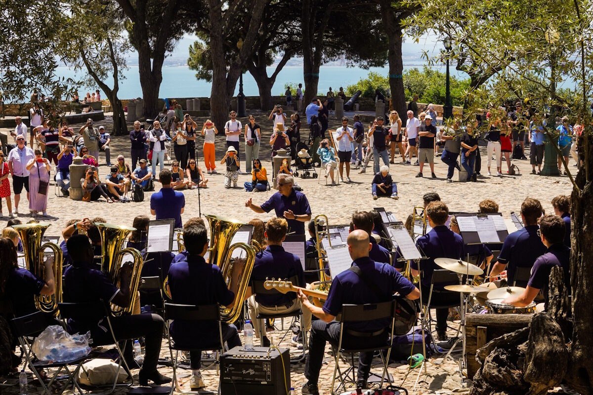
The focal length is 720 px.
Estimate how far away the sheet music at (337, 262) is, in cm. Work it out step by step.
Edge pixels: (332, 248), (332, 278)
Physical span ~ 28.4 cm
Apparent span = 278 - 248 = 30 px
Depth = focal length * physical span / apparent span = 720 * 28.4 / 30 = 681.6 cm
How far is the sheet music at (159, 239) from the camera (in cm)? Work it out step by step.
Edge pixels: (159, 224), (159, 252)
Physical span ~ 30.0 cm
Apparent span = 252 - 224 = 28 px
Depth = focal length * physical span / apparent span = 720 * 30.0 / 28 = 771.4 cm
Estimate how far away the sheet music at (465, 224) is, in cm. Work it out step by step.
Edge pixels: (457, 217), (477, 230)
Physical span ~ 28.7 cm
Apparent span = sqrt((477 - 457)**2 + (230 - 217)**2) = 24 px
Depth = focal length * physical span / apparent span = 720 * 28.7 / 24 = 861.0 cm
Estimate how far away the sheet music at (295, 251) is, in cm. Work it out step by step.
Edge pixels: (304, 242), (304, 270)
Physical span ~ 30.9 cm
Apparent span = 270 - 242 = 28 px
Depth = focal length * physical span / apparent span = 720 * 30.9 / 28 = 794.6 cm
